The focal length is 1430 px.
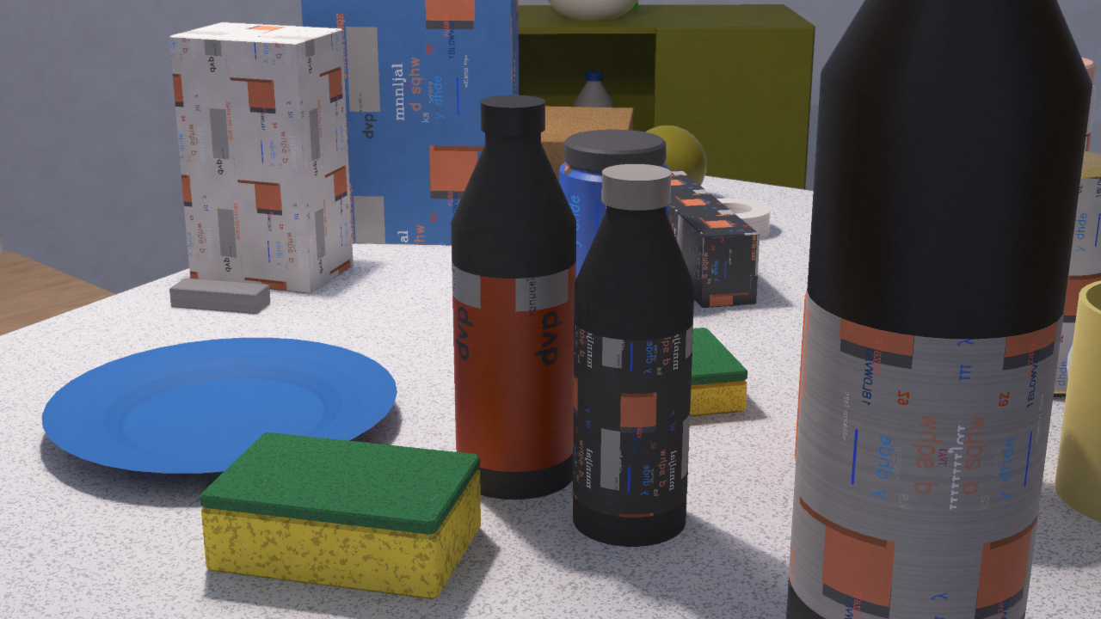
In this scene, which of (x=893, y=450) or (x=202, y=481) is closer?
(x=893, y=450)

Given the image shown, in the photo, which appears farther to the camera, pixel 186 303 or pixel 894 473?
pixel 186 303

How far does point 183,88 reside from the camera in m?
0.970

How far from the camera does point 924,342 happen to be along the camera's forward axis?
0.468 m

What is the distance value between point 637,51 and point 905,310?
7.272 feet

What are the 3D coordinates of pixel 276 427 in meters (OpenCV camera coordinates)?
(-0.147, 0.063, 0.767)

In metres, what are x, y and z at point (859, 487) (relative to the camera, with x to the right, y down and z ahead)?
(0.107, 0.061, 0.494)

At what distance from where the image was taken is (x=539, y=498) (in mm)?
698

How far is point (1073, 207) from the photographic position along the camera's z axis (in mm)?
472

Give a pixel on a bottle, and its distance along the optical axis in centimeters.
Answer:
[514, 309], 66.4 centimeters

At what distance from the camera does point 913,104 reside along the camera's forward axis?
44.6 cm

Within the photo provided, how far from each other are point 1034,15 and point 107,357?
2.013 feet

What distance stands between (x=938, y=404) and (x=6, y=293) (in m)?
1.914

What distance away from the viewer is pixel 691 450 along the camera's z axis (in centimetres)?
75.0

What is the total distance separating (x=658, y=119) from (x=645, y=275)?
1.797m

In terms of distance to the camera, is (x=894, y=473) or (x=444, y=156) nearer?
(x=894, y=473)

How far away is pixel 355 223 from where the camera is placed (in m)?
1.097

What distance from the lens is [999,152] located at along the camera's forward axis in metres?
0.445
